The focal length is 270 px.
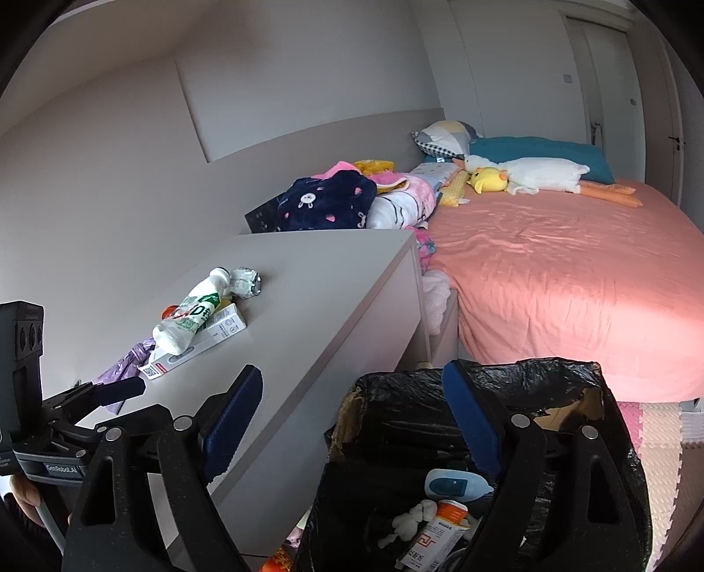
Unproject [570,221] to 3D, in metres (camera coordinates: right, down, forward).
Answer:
(0.884, -0.302, 0.804)

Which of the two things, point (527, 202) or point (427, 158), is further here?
point (427, 158)

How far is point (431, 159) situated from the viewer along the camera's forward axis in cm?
167.4

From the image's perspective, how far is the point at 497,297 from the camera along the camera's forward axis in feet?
2.285

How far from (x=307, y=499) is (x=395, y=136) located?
1625 mm

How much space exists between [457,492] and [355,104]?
1.393m

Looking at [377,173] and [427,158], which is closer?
[377,173]

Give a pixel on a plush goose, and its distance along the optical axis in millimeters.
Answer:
(541,176), 1045 millimeters

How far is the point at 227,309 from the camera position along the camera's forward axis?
313mm

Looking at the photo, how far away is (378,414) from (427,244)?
22.29 inches

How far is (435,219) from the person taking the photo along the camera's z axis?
1.060m

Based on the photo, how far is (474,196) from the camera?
3.879 feet

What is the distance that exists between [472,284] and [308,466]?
25.98 inches

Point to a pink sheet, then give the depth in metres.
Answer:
(572,273), 0.605 metres

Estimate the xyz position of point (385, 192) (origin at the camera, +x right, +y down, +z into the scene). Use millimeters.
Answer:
(109, -345, 853)

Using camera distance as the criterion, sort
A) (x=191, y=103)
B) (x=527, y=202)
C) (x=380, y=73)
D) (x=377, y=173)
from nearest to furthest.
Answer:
(x=191, y=103)
(x=377, y=173)
(x=527, y=202)
(x=380, y=73)

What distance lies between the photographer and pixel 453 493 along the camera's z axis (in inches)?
11.96

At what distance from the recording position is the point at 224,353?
0.290 metres

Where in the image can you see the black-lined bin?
(440, 396)

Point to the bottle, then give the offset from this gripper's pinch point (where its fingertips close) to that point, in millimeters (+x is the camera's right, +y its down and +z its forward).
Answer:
(189, 317), offset (-191, -12, 144)

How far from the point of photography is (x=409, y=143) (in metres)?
1.515
